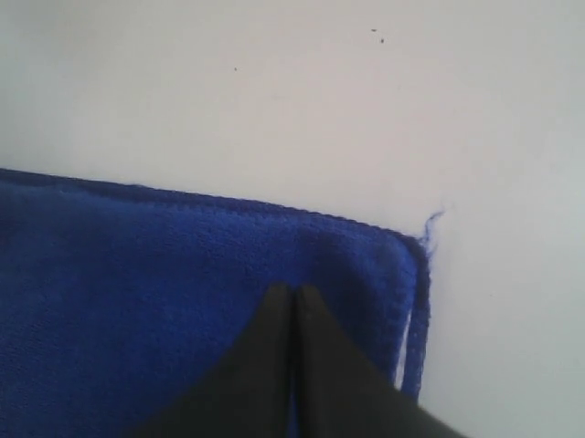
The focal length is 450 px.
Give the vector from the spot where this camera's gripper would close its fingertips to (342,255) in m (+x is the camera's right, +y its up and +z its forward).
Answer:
(0.017, 0.014, 0.025)

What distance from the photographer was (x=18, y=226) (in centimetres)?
17.6

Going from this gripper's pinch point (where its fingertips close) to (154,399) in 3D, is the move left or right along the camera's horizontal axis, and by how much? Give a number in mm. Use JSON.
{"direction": "left", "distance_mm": 43}

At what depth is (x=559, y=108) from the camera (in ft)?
0.543

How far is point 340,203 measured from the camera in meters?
0.164

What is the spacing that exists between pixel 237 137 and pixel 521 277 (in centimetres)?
11.4

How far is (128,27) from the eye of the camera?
0.681 feet

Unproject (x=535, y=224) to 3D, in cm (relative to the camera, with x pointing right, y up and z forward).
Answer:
(8.2, -0.8, 15.3)

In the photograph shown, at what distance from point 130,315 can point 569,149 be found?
6.45 inches

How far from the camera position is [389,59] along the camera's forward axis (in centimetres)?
18.3

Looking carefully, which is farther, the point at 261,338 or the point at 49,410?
the point at 49,410

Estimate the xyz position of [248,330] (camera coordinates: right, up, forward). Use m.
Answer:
(-0.009, -0.026, 0.090)

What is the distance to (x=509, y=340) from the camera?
0.464 ft

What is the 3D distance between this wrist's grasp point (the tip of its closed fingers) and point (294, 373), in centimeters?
2.1

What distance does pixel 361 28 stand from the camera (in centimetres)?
19.0

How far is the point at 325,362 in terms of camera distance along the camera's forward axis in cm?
8.0

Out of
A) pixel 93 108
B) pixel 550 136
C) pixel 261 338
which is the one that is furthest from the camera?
pixel 93 108

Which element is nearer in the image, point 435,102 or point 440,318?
point 440,318

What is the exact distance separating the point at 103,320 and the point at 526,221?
14.8 centimetres

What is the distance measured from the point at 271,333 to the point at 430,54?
0.454ft

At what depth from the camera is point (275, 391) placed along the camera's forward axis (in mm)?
71

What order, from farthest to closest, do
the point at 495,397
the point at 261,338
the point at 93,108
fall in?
1. the point at 93,108
2. the point at 495,397
3. the point at 261,338

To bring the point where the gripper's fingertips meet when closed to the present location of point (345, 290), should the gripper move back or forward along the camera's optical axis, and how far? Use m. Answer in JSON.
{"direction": "forward", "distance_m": 0.023}

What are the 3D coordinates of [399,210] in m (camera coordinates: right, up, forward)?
(0.039, -0.003, 0.161)

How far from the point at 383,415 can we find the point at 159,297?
0.109 metres

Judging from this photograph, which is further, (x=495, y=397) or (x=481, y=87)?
(x=481, y=87)

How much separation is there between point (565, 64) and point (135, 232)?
0.564ft
